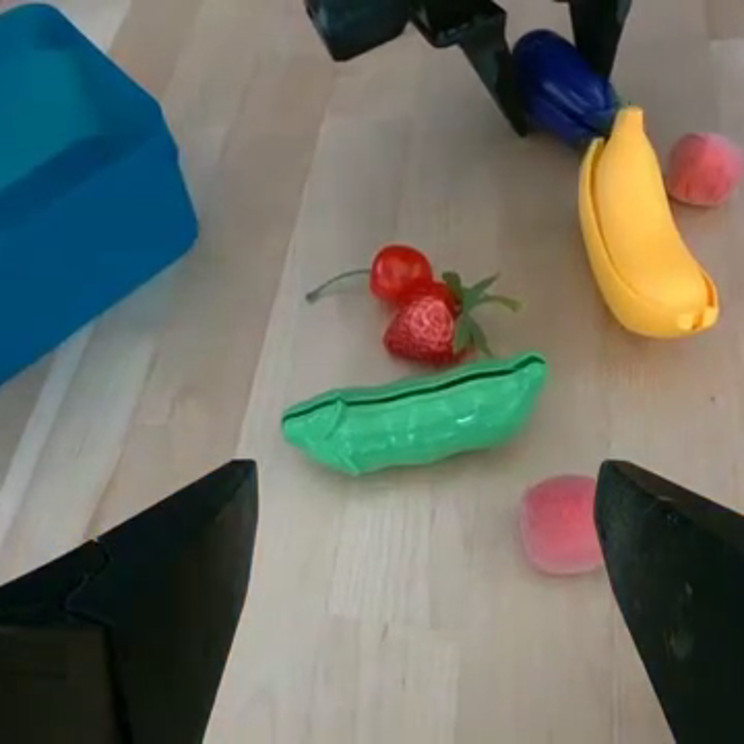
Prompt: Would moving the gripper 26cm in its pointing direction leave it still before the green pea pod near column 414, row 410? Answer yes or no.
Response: No.

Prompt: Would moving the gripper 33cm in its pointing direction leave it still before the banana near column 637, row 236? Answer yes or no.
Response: No.

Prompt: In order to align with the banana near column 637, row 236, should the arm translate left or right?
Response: right

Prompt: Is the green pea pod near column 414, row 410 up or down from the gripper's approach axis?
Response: Down.

